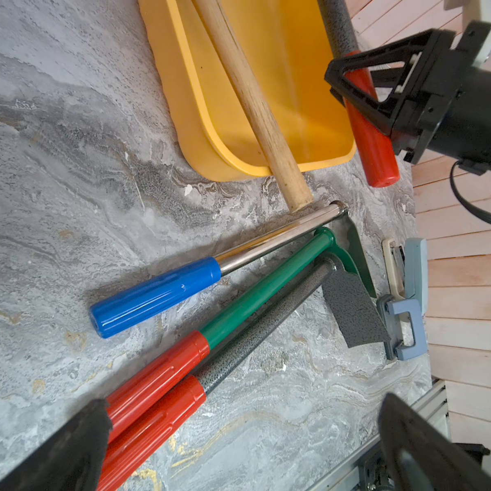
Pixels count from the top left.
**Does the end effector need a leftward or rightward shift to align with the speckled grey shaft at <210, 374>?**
left

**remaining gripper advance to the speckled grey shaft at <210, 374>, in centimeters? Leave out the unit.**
11.0

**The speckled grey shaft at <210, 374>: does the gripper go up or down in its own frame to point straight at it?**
down

